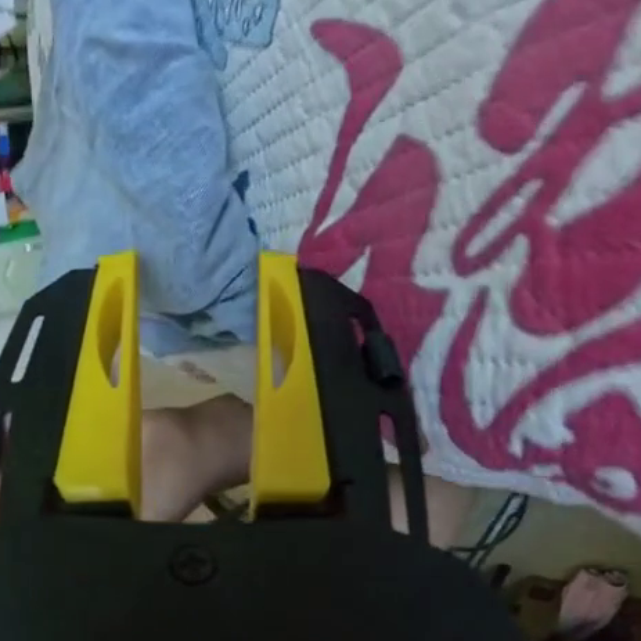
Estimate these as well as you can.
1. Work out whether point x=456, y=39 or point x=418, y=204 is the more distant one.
point x=418, y=204
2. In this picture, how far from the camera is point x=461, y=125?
9.7 cm
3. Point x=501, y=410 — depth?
10.6 cm
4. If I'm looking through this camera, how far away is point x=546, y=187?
8.5 cm
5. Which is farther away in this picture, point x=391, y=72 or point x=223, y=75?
point x=223, y=75
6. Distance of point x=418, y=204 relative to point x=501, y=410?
6.3 cm
